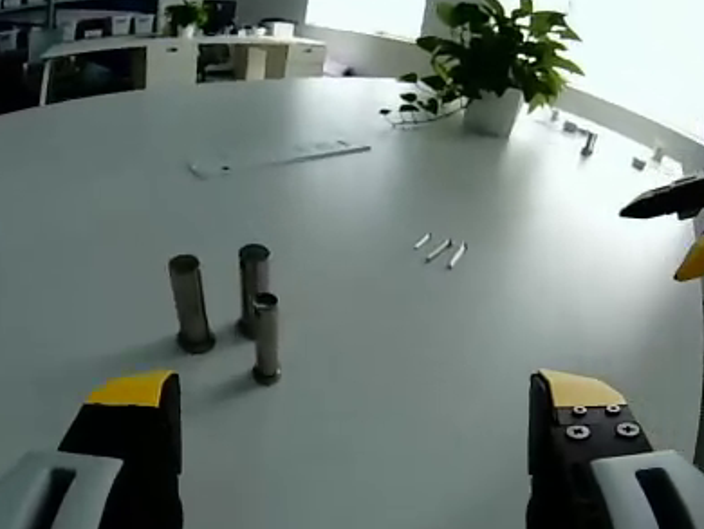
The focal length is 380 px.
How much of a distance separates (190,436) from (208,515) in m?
0.049

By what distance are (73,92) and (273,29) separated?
2.545m

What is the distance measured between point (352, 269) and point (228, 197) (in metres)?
0.175

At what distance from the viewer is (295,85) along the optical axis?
100.5 cm

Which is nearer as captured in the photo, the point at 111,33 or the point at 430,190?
the point at 430,190

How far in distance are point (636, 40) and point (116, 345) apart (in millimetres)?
2694

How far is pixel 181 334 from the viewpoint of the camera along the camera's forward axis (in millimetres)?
231

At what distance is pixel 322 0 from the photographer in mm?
3465

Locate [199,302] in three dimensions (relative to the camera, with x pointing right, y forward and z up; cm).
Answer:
(-9.2, 21.8, -2.5)

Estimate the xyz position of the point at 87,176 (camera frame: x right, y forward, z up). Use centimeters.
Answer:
(-34.4, 40.0, 10.3)

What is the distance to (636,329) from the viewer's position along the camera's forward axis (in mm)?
306

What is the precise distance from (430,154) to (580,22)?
2.207 metres

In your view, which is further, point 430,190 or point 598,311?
point 430,190

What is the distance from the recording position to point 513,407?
0.760ft

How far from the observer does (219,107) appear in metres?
0.723

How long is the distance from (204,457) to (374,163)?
0.475m

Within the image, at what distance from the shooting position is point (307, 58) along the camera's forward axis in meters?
2.942

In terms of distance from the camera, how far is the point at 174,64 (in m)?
2.327

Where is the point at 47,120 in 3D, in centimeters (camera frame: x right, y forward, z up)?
(-63.2, 55.9, 27.1)

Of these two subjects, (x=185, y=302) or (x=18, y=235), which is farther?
(x=18, y=235)

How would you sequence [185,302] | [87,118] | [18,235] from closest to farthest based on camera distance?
[185,302] < [18,235] < [87,118]

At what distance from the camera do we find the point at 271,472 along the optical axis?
178 mm

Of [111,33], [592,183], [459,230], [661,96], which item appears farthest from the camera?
[111,33]
